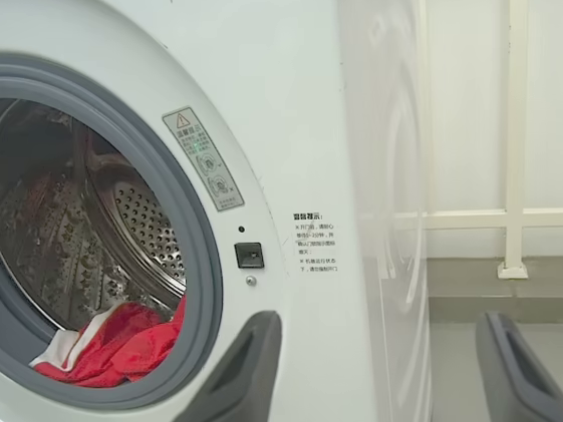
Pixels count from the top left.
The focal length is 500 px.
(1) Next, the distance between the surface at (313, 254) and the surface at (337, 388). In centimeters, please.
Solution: The surface at (337, 388) lies at a distance from the surface at (313, 254) of about 12.2 centimeters.
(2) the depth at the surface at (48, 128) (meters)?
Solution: The camera is separated from the surface at (48, 128) by 0.816 meters.
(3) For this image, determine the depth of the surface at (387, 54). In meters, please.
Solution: In camera coordinates, the surface at (387, 54) has a depth of 0.472 meters.
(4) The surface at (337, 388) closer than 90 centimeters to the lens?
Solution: Yep.
